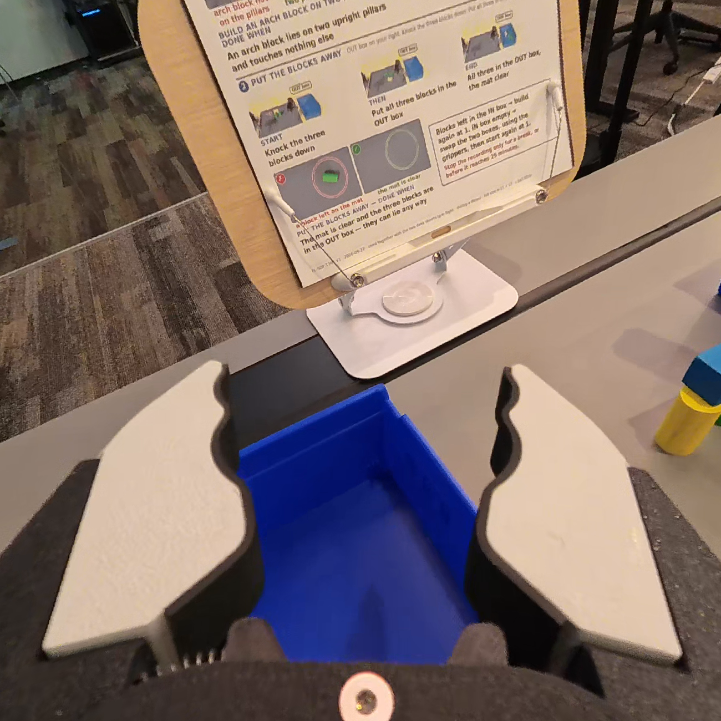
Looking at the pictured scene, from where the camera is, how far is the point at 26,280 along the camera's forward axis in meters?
2.34

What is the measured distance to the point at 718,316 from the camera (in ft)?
1.50

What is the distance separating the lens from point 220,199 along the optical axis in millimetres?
338

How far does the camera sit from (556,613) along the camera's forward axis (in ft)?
0.20

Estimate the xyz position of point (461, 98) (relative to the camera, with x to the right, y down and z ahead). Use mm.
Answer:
(83, -210, 376)

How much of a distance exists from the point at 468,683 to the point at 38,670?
0.172 feet

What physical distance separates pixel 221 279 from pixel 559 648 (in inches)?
82.16

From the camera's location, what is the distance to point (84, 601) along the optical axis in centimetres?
6.2

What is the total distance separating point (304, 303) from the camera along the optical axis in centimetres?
38.3

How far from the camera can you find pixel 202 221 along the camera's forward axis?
241.7 cm

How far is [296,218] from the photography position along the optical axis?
1.128 ft

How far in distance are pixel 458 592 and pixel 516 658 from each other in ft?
0.94

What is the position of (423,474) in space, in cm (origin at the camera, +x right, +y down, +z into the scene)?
(4.6, 8.3, 31.6)

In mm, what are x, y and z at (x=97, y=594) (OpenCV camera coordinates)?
(-37, 34, 63)

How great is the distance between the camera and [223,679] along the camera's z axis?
1.93 inches
